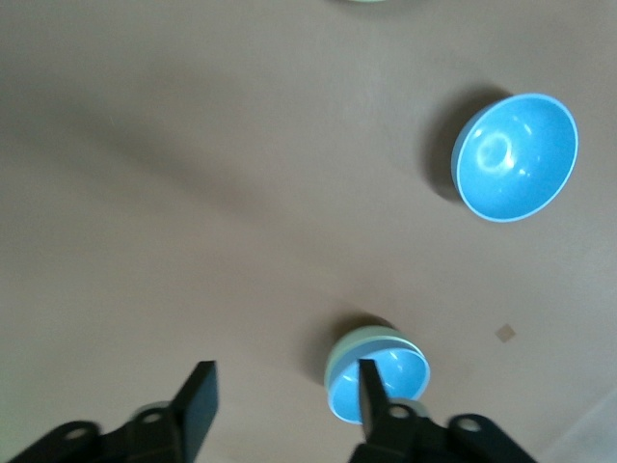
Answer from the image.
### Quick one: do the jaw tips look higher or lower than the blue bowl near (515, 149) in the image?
lower

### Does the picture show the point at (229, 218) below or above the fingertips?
above

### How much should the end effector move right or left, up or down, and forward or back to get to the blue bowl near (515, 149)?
right: 242 millimetres, up: 137 millimetres, forward: 272 millimetres

